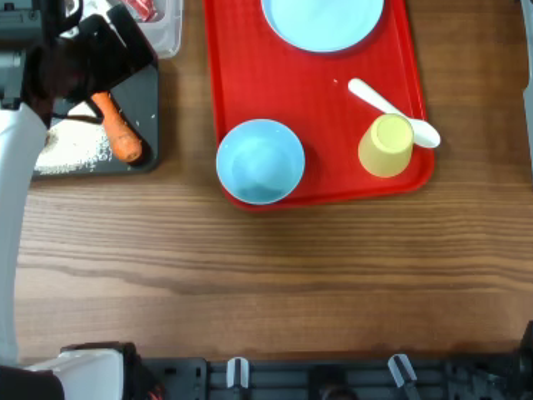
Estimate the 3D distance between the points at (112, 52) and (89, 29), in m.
0.031
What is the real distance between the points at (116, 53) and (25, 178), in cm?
20.7
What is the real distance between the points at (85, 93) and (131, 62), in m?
0.055
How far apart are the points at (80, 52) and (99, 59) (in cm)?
4.0
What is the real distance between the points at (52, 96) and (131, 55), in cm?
16.1
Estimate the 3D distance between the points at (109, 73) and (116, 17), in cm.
6.2
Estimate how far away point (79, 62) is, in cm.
59.5
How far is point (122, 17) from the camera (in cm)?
66.8
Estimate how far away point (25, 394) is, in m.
0.414
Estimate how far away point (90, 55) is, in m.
0.627
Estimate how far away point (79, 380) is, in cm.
57.7
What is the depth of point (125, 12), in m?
0.667
